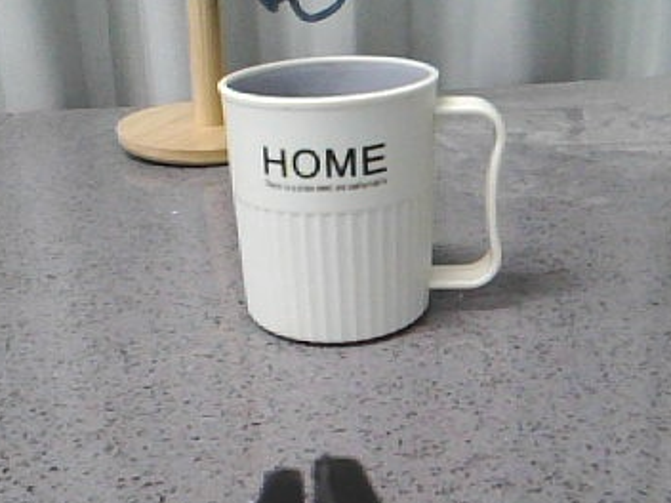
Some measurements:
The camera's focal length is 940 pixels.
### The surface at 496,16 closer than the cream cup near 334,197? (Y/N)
N

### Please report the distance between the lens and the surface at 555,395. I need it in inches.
The depth is 12.7 inches.

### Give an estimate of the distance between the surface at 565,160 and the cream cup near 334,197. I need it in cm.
My estimate is 28.3 centimeters.

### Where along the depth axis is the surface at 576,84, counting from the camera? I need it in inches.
Roughly 30.3 inches.

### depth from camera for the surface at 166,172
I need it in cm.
Around 58.7 centimeters.

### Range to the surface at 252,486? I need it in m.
Looks like 0.278 meters.

